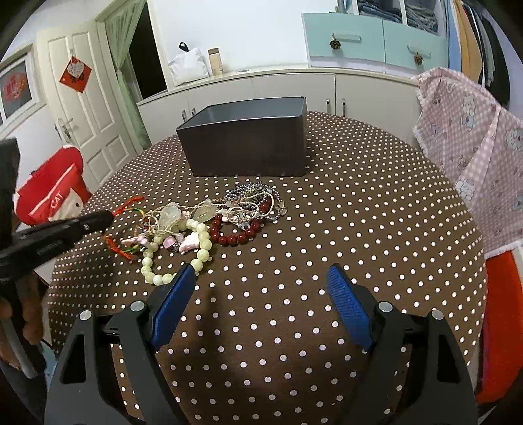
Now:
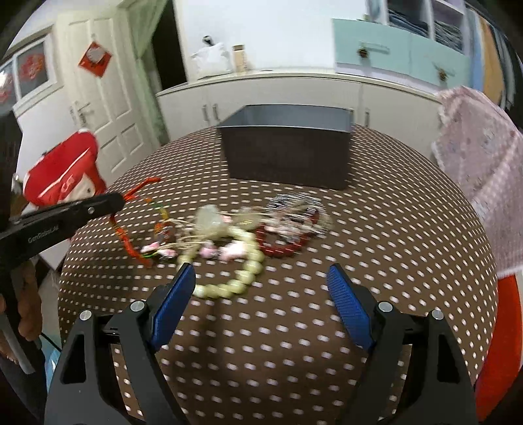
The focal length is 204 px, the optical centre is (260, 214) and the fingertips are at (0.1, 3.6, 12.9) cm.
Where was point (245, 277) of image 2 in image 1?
[195, 265]
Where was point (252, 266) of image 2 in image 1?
[201, 254]
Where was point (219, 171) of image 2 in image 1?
[184, 171]
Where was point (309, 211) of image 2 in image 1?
[261, 198]
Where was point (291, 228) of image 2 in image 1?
[244, 216]
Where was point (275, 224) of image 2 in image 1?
[229, 214]
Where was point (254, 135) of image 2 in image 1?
[209, 132]
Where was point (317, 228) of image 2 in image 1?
[270, 214]
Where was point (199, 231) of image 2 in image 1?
[161, 227]
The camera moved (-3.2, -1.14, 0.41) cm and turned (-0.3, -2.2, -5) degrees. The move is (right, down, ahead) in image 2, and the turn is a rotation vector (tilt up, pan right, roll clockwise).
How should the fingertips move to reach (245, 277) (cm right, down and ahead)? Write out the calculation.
Same point in image 1: (195, 265)
Lens distortion: small
Without the rotation = (195, 265) rotated by (0.3, 2.2, 5) degrees = (200, 258)
Parallax in x = 200 - 245 = -45 px
Pixels from centre = 200 - 260 = -60 px
Depth = (focal length * move right - pixels from centre * move ahead) / parallax = (204 * (-3.2) - (-60) * 0.41) / (-45) = (-652.8 - (-24.6)) / (-45) = -628.2 / (-45) = 14.0 cm
Right of the camera ~ -1.1 cm
Down from the camera ~ 4.5 cm
Offset = (right, down, depth) - fingertips = (-1.1, 4.5, 14.0) - (0.1, 3.6, 12.9) = (-1.2, 0.9, 1.1) cm
Would the fingertips close on that exact spot? maybe
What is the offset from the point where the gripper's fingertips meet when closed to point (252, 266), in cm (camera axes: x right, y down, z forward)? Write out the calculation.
Same point in image 1: (201, 254)
Lens distortion: small
Without the rotation = (201, 254) rotated by (0.3, 2.2, 5) degrees = (206, 248)
Parallax in x = 206 - 252 = -46 px
Pixels from centre = 206 - 260 = -54 px
Depth = (focal length * move right - pixels from centre * move ahead) / parallax = (204 * (-3.2) - (-54) * 0.41) / (-46) = (-652.8 - (-22.14)) / (-46) = -630.66 / (-46) = 13.7 cm
Right of the camera = (x - centre x) * depth / focal length = (252 - 260) * 13.7 / 204 = -0.5 cm
Down from the camera = (y - centre y) * depth / focal length = (266 - 214) * 13.7 / 204 = 3.5 cm
Offset = (right, down, depth) - fingertips = (-0.5, 3.5, 13.7) - (0.1, 3.6, 12.9) = (-0.6, -0.1, 0.8) cm
Would the fingertips close on that exact spot? maybe
